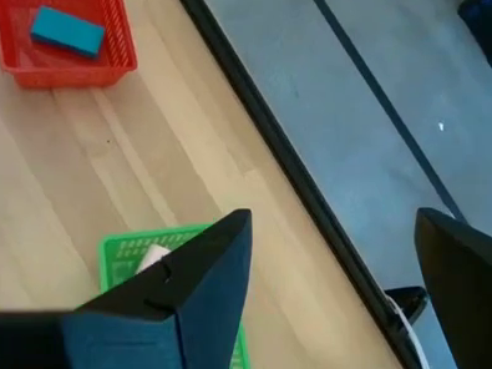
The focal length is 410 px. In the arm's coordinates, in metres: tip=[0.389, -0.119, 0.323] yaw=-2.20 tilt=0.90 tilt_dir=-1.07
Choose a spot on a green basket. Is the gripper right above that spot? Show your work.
Green basket: at (123, 247)
Spot straight below the gripper: (140, 307)
Offset right in the image ≈ -0.028 m
Offset up in the image ≈ 0.045 m
Image right, in the arm's axes = (cos(yaw), sin(yaw)) = (cos(-2.20), sin(-2.20)) = (-0.589, -0.808)
Image up, in the arm's axes = (-sin(yaw), cos(yaw)) = (0.808, -0.589)
Move = offset right · image right + offset up · image up = -0.028 · (-0.589, -0.808) + 0.045 · (0.808, -0.589) = (0.053, -0.004) m
Target = tip + move = (0.389, -0.119) + (0.053, -0.004) = (0.442, -0.123) m
Length of the move = √(0.053² + (-0.004)²) = 0.053 m
Lined up (within 0.02 m)? 0.053 ≥ 0.02, so no
